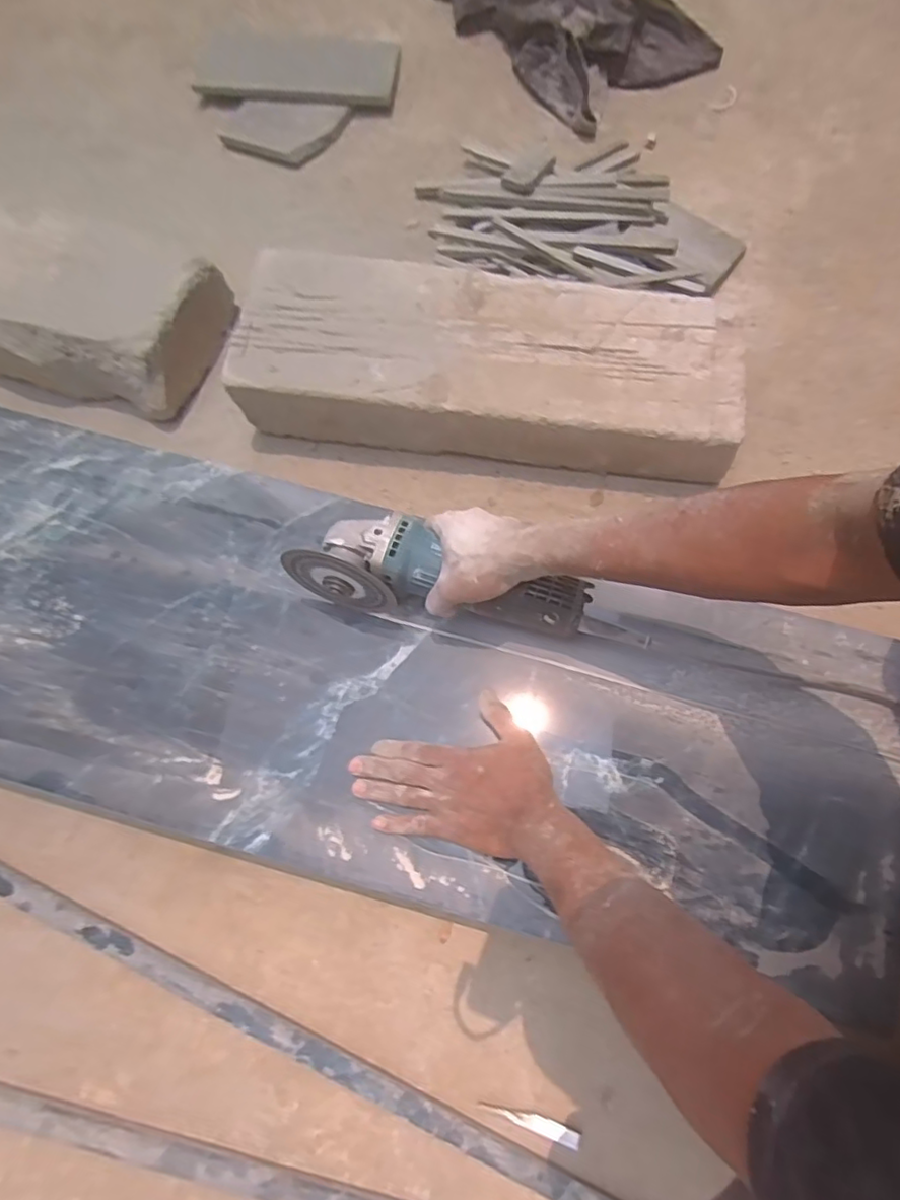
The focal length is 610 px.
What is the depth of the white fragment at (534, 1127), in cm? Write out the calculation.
Edge pixels: (483, 1103), (580, 1143)
True size ≈ 9.9 cm
Size in the image = sqrt((580 - 483)^2 + (1143 - 1103)^2) = 105 px
Depth = focal length * true size / size in the image = 610 * 9.9 / 105 = 57.5 cm
